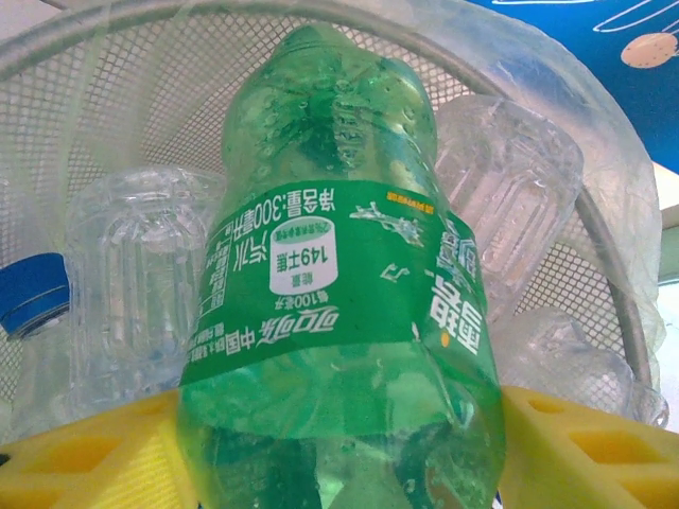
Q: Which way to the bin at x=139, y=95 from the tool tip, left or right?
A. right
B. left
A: B
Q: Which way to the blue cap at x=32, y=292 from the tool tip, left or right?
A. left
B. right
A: A
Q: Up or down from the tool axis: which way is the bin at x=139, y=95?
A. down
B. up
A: B
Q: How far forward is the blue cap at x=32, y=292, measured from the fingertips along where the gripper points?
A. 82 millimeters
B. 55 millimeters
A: B
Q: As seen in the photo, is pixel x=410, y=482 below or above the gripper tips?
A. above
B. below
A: B
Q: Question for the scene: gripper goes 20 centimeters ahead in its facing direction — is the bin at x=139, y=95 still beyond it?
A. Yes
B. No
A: B
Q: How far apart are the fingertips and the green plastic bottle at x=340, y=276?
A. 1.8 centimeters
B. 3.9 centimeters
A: B
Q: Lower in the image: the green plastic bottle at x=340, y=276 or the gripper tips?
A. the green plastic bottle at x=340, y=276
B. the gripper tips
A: B
